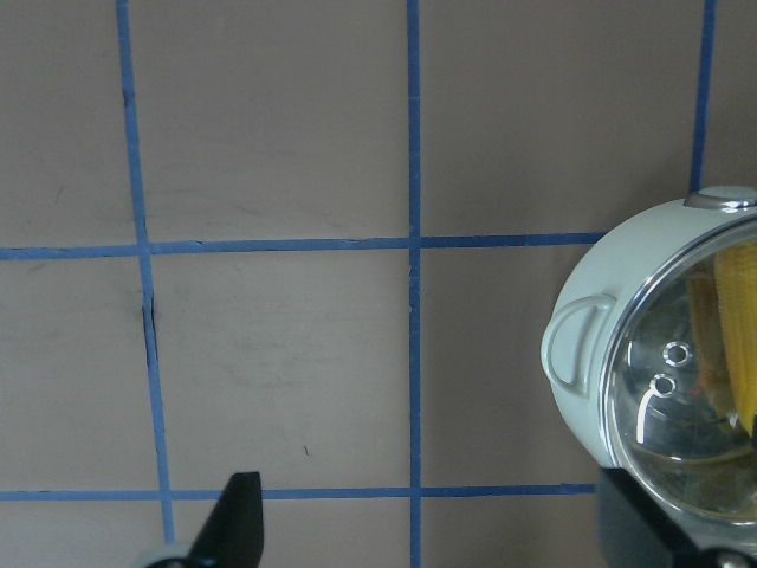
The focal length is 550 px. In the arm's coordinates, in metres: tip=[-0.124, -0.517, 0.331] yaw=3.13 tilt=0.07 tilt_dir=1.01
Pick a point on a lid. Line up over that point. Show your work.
Lid: pixel (681, 363)
Spot straight below the gripper: (408, 290)
Gap right in the image ~ 0.220 m
Gap up in the image ~ -0.053 m
Image right, in the arm's axes = (cos(yaw), sin(yaw)) = (cos(3.13), sin(3.13)) = (-1.000, 0.012)
Image up, in the arm's axes = (-sin(yaw), cos(yaw)) = (-0.012, -1.000)
Move = gap right * image right + gap up * image up = 0.220 * (-1.000, 0.012) + (-0.053) * (-0.012, -1.000) = (-0.219, 0.056) m
New position = tip + move = (-0.124, -0.517) + (-0.219, 0.056) = (-0.343, -0.461) m
Distance to move = sqrt((-0.219)**2 + 0.056**2) = 0.226 m
Already lined up (within 0.02 m)? 0.226 >= 0.02, so no
